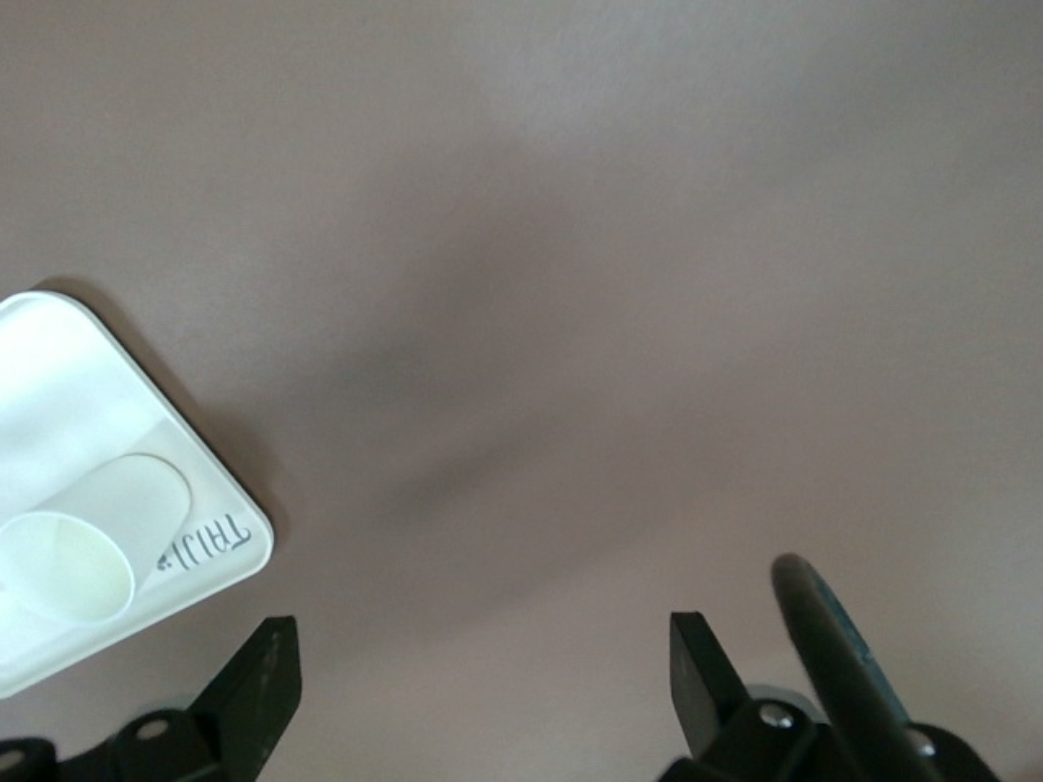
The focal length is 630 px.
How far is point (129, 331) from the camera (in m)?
0.372
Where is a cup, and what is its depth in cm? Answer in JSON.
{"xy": [77, 554], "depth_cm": 36.4}
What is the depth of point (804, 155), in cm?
32.5
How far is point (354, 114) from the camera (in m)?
0.322
